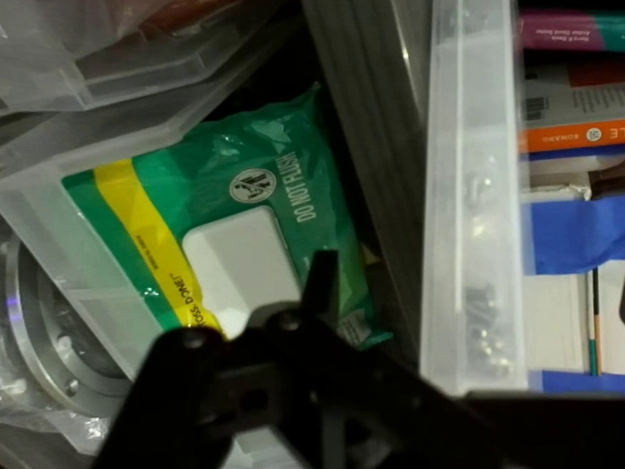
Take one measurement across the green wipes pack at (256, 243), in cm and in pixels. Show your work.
True size ≈ 14.3 cm
Endpoints: (133, 284), (348, 214)
Size in the image = √((348 - 133)² + (284 - 214)²) = 226 px
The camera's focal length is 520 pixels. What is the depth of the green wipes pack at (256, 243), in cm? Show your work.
Depth = focal length · true size / size in the image = 520 · 14.3 / 226 = 32.9 cm
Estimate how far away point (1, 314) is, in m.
0.328
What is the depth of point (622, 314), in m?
0.163
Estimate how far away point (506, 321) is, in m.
0.127
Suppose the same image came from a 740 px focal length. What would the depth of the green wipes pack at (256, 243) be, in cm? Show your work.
Depth = focal length · true size / size in the image = 740 · 14.3 / 226 = 46.8 cm
